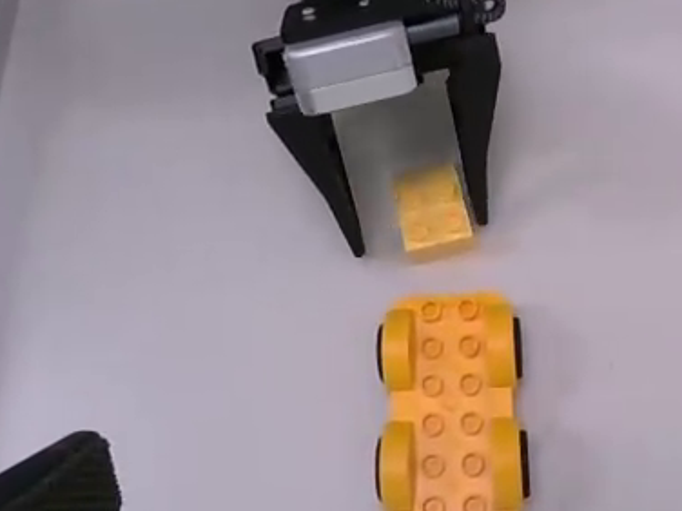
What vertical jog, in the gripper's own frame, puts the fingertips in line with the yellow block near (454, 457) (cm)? 14 cm down
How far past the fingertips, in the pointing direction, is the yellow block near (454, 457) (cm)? 14 cm
